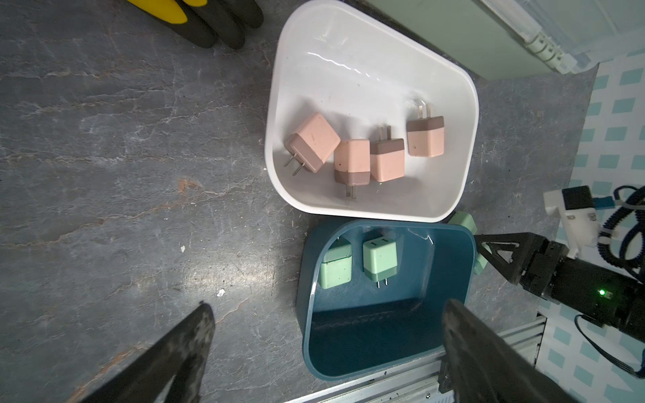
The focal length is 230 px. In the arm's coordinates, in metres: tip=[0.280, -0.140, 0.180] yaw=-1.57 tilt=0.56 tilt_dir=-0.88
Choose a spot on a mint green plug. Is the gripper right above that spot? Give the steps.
Mint green plug: at (379, 261)
Where the gripper would land: (257, 227)
Error right in the picture ≈ 0.147 m
Error up in the picture ≈ -0.053 m
Picture right, in the arm's axes = (cos(yaw), sin(yaw)) = (cos(-1.57), sin(-1.57)) = (0.001, -1.000)
Picture up, in the arm's axes = (-sin(yaw), cos(yaw)) = (1.000, 0.001)
Move = error right × picture right + error up × picture up = 0.147 × (0.001, -1.000) + (-0.053) × (1.000, 0.001) = (-0.053, -0.147) m
Target = tip + move = (0.280, -0.140) + (-0.053, -0.147) = (0.227, -0.287) m
Distance to move = √((-0.053)² + (-0.147)²) = 0.156 m
Lined up (within 0.02 m)? 0.156 ≥ 0.02, so no
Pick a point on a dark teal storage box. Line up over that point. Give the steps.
Dark teal storage box: at (368, 328)
Where the gripper would land: (257, 227)
Error right in the picture ≈ 0.139 m
Error up in the picture ≈ -0.146 m
Picture right, in the arm's axes = (cos(yaw), sin(yaw)) = (cos(-1.57), sin(-1.57)) = (0.001, -1.000)
Picture up, in the arm's axes = (-sin(yaw), cos(yaw)) = (1.000, 0.001)
Move = error right × picture right + error up × picture up = 0.139 × (0.001, -1.000) + (-0.146) × (1.000, 0.001) = (-0.146, -0.139) m
Target = tip + move = (0.280, -0.140) + (-0.146, -0.139) = (0.134, -0.279) m
Distance to move = √((-0.146)² + (-0.139)²) = 0.202 m
Lined up before moving (within 0.02 m)? 0.202 ≥ 0.02, so no
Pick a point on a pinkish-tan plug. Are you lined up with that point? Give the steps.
Pinkish-tan plug: at (314, 140)
Where the gripper would land: (257, 227)
Error right in the picture ≈ 0.054 m
Error up in the picture ≈ 0.086 m
Picture right, in the arm's axes = (cos(yaw), sin(yaw)) = (cos(-1.57), sin(-1.57)) = (0.001, -1.000)
Picture up, in the arm's axes = (-sin(yaw), cos(yaw)) = (1.000, 0.001)
Move = error right × picture right + error up × picture up = 0.054 × (0.001, -1.000) + 0.086 × (1.000, 0.001) = (0.086, -0.054) m
Target = tip + move = (0.280, -0.140) + (0.086, -0.054) = (0.366, -0.194) m
Distance to move = √(0.086² + (-0.054)²) = 0.102 m
Lined up (within 0.02 m)? 0.102 ≥ 0.02, so no
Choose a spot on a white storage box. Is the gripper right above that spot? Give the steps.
White storage box: at (352, 72)
Where the gripper would land: (257, 227)
Error right in the picture ≈ 0.111 m
Error up in the picture ≈ 0.162 m
Picture right, in the arm's axes = (cos(yaw), sin(yaw)) = (cos(-1.57), sin(-1.57)) = (0.001, -1.000)
Picture up, in the arm's axes = (-sin(yaw), cos(yaw)) = (1.000, 0.001)
Move = error right × picture right + error up × picture up = 0.111 × (0.001, -1.000) + 0.162 × (1.000, 0.001) = (0.162, -0.111) m
Target = tip + move = (0.280, -0.140) + (0.162, -0.111) = (0.442, -0.251) m
Distance to move = √(0.162² + (-0.111)²) = 0.196 m
Lined up (within 0.02 m)? 0.196 ≥ 0.02, so no
